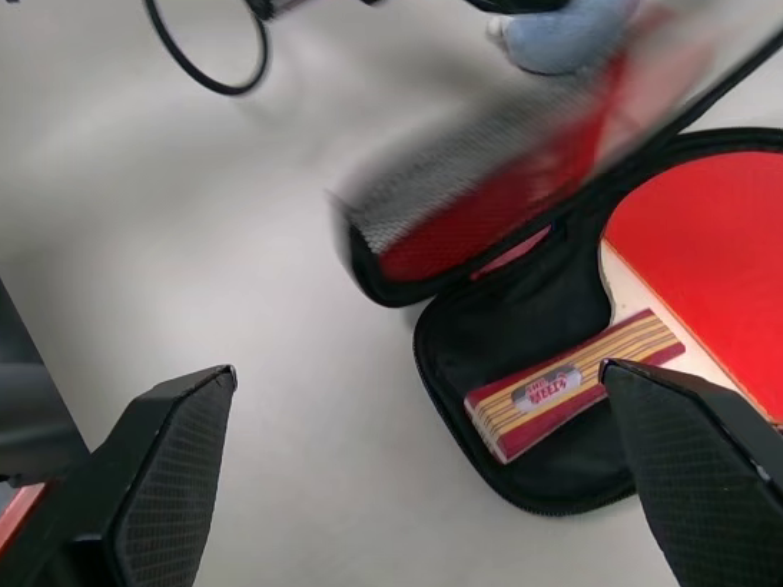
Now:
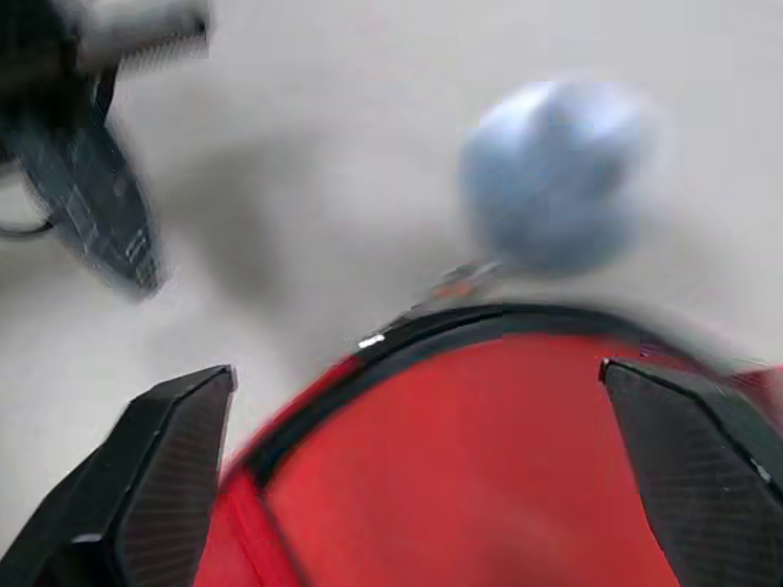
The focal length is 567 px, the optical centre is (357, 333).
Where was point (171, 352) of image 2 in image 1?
[151, 158]
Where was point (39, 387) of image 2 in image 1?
[55, 183]
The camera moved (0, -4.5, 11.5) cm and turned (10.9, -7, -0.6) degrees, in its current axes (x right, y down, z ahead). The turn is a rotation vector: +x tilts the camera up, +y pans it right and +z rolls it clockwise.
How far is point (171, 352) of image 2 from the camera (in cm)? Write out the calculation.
Same point in image 1: (151, 158)
Lens distortion: small
With the camera's turn undone = (151, 158) rotated by (-10.9, 7, 0.6) degrees = (234, 273)
Disparity in y = 273 - 352 = -79 px
Pixels from centre = 273 - 333 = -60 px
Depth = (focal length * move down - pixels from centre * move ahead) / disparity = (567 * (-4.5) - (-60) * 11.5) / (-79) = (-2551.5 - (-690)) / (-79) = -1861.5 / (-79) = 23.6 cm
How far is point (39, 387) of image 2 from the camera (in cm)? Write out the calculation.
Same point in image 1: (55, 183)
Lens distortion: small
With the camera's turn undone = (55, 183) rotated by (-10.9, 7, 0.6) degrees = (147, 297)
Disparity in x = 147 - 39 = 108 px
Pixels from centre = 147 - 357 = -210 px
Depth = (focal length * move right - pixels from centre * move ahead) / disparity = (567 * 0 - (-210) * 11.5) / 108 = (0 - (-2415)) / 108 = 2415 / 108 = 22.4 cm
